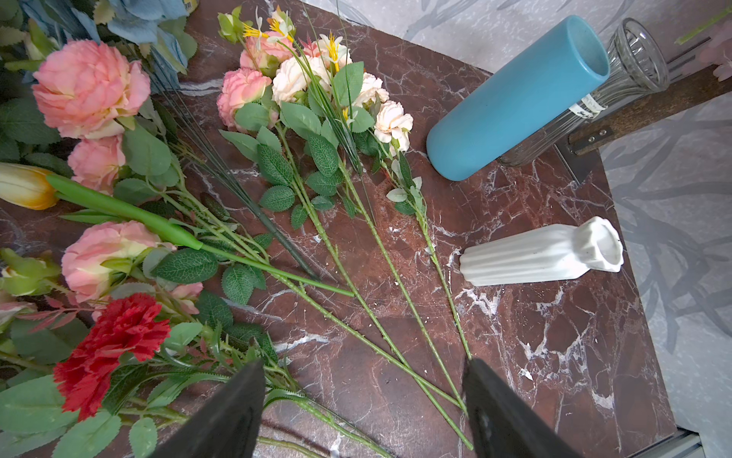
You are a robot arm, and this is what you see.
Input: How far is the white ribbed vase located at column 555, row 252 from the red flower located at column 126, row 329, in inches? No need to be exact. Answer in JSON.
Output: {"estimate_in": 15}
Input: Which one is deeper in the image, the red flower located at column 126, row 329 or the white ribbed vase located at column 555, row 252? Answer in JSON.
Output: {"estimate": "white ribbed vase"}
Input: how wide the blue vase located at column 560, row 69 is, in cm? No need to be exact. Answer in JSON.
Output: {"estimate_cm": 8}
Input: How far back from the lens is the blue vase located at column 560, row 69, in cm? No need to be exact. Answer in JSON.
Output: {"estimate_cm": 26}
